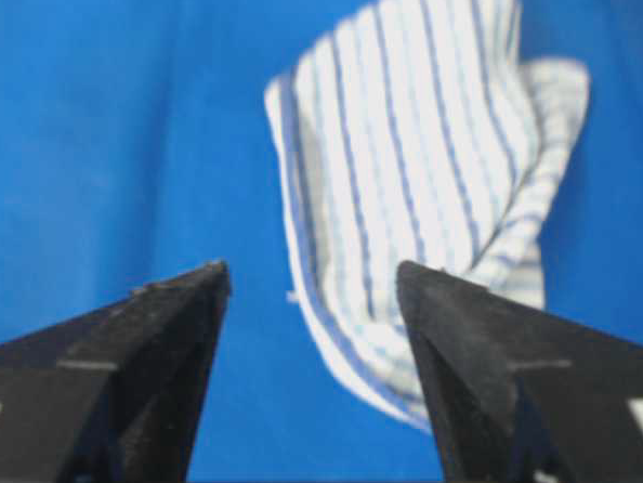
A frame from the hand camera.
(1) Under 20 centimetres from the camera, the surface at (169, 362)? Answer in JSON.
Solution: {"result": true}
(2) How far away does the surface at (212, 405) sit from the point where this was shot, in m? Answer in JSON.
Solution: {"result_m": 0.30}
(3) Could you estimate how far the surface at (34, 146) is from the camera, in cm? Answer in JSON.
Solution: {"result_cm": 37}
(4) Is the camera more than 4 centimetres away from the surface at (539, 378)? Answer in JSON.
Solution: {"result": true}
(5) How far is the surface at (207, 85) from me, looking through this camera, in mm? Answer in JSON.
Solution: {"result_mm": 395}
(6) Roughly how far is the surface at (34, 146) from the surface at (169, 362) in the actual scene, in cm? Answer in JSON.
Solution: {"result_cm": 29}
